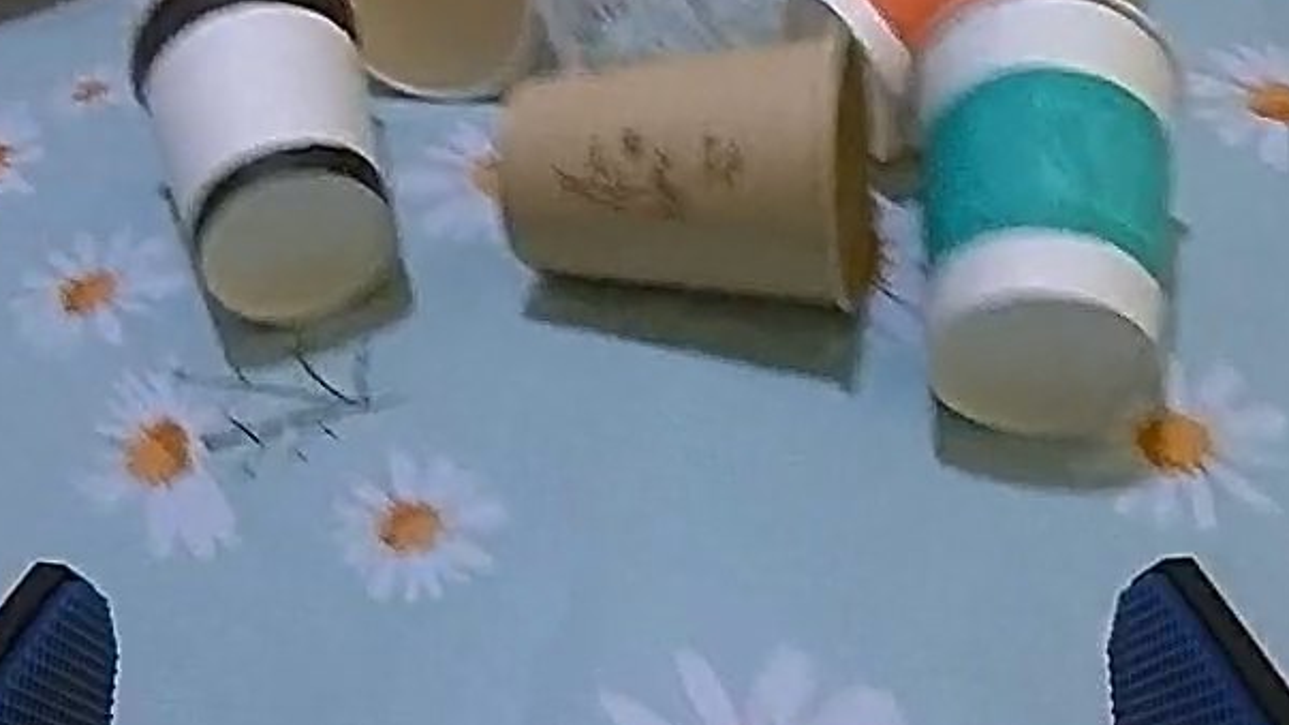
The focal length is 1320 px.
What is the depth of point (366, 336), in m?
0.353
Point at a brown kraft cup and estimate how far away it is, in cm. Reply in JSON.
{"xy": [687, 174], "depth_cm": 31.1}
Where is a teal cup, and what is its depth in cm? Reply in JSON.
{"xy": [1048, 221], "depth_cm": 27.3}
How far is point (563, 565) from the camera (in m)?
0.289
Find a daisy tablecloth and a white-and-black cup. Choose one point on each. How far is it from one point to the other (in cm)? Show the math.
Daisy tablecloth: at (828, 580), depth: about 27.8 cm
White-and-black cup: at (272, 135), depth: about 33.4 cm
Offset across the image: about 16.9 cm
Depth offset = 33.4 - 27.8 = 5.6 cm
Total distance = sqrt(offset across the image^2 + depth offset^2) = sqrt(16.9^2 + 5.6^2) = 17.8 cm
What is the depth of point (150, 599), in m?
0.293
